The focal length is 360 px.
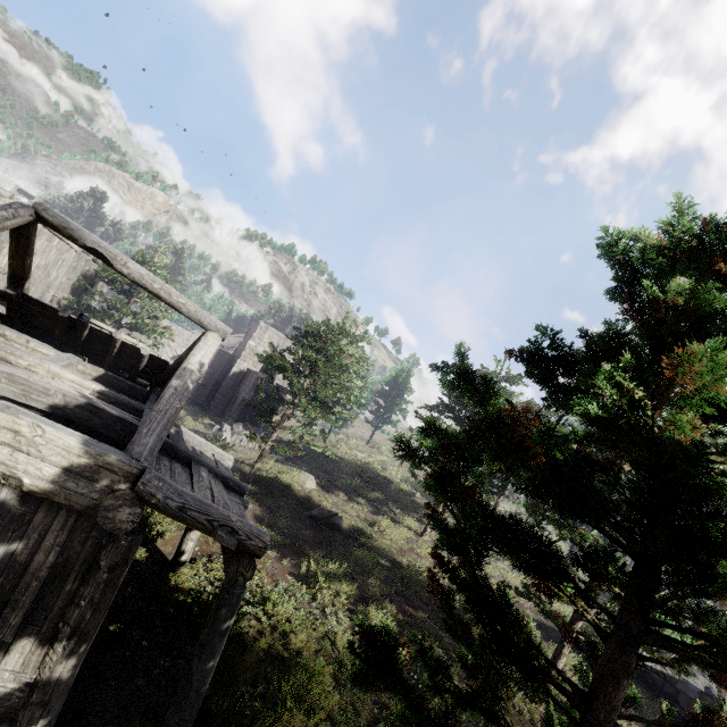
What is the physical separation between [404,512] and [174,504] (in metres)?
21.1

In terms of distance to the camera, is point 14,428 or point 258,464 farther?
point 258,464

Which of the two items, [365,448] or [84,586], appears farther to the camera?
[365,448]

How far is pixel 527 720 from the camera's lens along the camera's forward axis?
1037 cm

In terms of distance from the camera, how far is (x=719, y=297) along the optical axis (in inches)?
120

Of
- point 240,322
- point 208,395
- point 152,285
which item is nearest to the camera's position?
point 152,285

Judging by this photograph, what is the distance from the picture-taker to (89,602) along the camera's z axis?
16.7 feet

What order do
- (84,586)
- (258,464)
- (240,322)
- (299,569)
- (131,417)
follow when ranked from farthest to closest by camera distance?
(240,322)
(258,464)
(299,569)
(131,417)
(84,586)

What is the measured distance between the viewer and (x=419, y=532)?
72.5 ft

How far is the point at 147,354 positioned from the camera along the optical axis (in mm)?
11469

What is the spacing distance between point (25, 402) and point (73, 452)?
254 centimetres

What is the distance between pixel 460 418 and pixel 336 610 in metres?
13.0

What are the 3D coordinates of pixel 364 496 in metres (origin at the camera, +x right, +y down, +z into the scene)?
(0.04, 8.77, 23.88)

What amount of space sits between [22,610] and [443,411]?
19.6m

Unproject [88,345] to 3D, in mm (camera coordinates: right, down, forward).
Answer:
(-8934, -571, 11789)

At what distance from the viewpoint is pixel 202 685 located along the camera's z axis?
5883mm

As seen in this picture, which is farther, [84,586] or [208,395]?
[208,395]

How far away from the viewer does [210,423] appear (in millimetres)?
27516

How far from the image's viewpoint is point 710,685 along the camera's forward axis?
59.8 feet

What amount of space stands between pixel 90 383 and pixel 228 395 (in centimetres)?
2627

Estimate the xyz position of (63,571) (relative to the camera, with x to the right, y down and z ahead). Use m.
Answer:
(-4.17, 2.89, 5.05)

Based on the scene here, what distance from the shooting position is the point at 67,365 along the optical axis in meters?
9.58

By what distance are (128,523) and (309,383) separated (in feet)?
44.9
